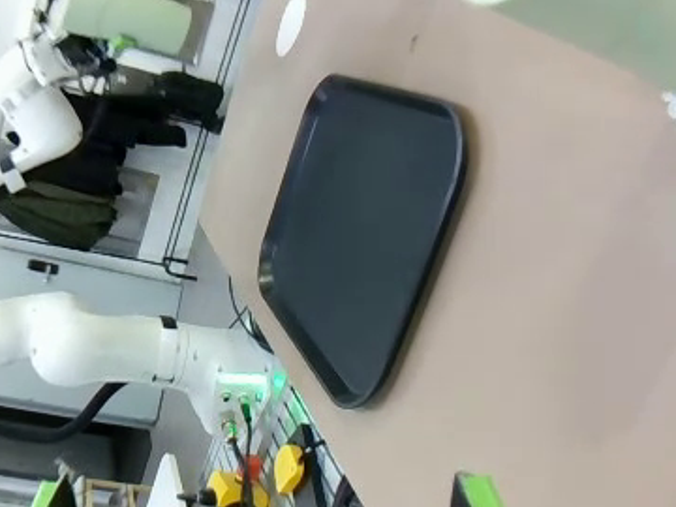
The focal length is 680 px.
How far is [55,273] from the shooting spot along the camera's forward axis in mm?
4247

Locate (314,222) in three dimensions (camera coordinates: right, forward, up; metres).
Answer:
(-0.024, 0.716, 0.033)

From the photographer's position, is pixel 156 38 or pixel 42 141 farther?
pixel 42 141

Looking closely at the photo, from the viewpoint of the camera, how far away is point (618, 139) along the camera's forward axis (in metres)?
0.37

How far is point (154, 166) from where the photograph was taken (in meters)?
4.31

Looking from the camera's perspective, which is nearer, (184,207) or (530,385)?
(530,385)

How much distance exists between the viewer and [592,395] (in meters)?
0.34

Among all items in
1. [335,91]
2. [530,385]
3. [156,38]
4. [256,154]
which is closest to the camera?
[530,385]

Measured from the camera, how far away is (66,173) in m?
3.84

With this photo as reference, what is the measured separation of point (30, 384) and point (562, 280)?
4.49m

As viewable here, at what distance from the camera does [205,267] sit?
4234 millimetres

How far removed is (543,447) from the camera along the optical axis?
14.49 inches

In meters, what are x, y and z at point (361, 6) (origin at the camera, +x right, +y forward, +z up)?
(0.031, 0.725, 0.275)

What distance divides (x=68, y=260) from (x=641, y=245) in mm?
4356

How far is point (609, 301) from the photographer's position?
0.35m

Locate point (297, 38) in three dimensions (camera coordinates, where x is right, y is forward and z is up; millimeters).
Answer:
(-49, 892, 292)

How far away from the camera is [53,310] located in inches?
37.16

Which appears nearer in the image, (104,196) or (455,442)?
(455,442)

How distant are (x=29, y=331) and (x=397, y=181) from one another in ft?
2.10

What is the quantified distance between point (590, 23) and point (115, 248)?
440.3 cm

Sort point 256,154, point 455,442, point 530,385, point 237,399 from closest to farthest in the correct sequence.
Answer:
point 530,385, point 455,442, point 256,154, point 237,399

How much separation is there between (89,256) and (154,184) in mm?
647

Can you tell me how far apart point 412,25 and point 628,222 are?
33.9 cm
